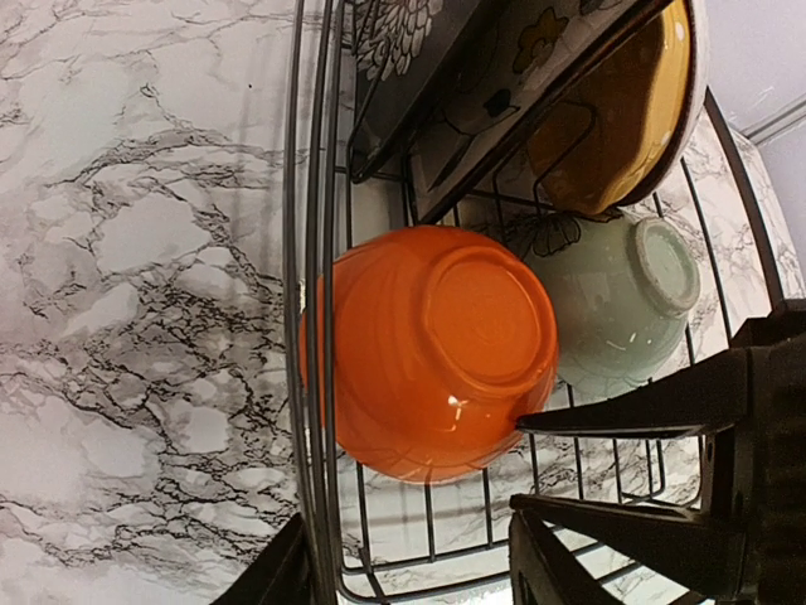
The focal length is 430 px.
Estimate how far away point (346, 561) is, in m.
0.175
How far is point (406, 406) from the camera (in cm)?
14.0
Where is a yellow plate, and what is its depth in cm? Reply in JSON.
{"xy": [639, 119], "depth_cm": 13.9}
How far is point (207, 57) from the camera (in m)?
0.213
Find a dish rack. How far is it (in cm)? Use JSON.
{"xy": [325, 189], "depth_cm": 21.9}
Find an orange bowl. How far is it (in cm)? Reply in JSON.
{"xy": [446, 328], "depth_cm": 14.3}
